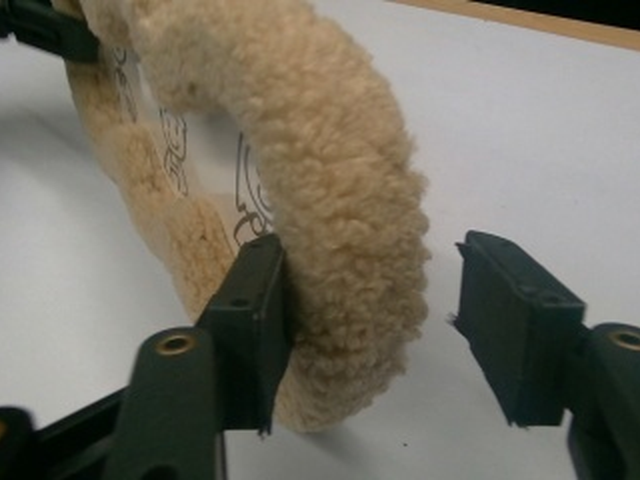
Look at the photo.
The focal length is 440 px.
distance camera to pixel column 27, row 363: 185 millimeters
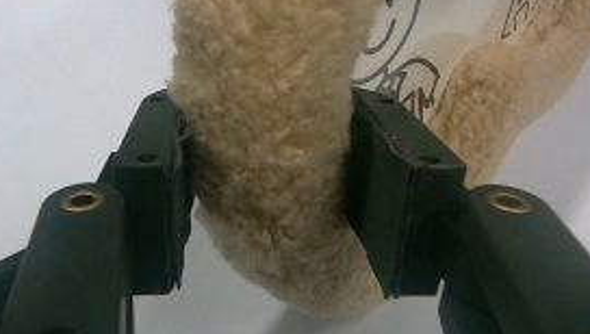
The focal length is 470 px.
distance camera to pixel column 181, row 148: 84 millimeters
